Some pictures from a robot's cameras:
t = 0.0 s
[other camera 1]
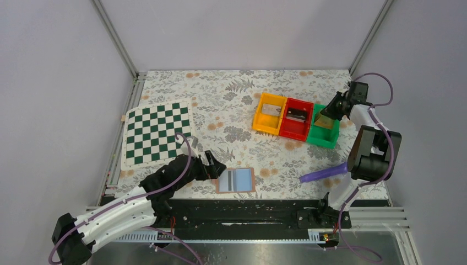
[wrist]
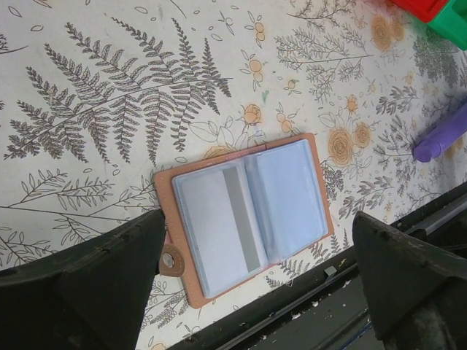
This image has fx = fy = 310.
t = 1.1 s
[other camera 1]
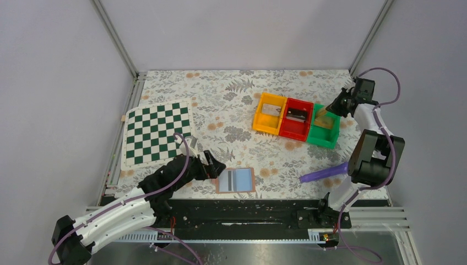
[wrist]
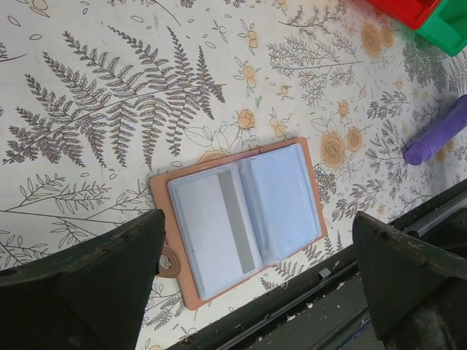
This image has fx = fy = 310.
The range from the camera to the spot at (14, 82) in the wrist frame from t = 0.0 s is 18.8 centimeters.
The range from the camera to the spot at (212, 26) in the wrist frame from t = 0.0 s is 25.6 centimeters.
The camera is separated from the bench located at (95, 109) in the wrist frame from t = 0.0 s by 20.9 centimeters.
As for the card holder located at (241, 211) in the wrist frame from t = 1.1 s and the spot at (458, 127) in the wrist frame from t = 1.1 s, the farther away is the spot at (458, 127) in the wrist frame from t = 1.1 s.
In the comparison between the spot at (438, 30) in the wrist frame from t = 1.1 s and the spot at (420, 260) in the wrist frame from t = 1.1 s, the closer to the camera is the spot at (420, 260) in the wrist frame from t = 1.1 s.
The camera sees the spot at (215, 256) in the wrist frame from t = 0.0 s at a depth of 23.7 centimeters.
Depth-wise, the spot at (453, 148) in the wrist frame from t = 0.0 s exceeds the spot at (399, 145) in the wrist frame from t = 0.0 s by 8.2 centimeters.
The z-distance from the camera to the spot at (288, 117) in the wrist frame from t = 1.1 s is 30.5 centimeters.
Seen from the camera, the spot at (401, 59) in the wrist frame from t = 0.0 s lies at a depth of 40.2 centimeters.
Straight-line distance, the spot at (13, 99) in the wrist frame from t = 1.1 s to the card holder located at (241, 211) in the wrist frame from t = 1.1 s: 16.7 centimeters.
